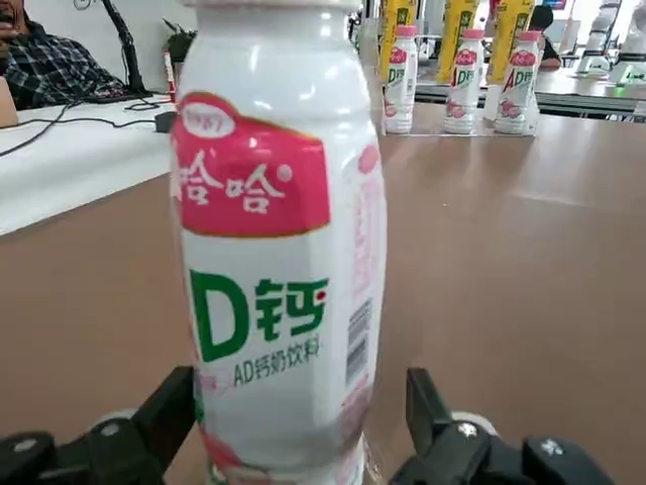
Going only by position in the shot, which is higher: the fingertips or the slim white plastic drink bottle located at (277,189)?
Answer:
The slim white plastic drink bottle located at (277,189)
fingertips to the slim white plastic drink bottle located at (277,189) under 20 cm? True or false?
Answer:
True
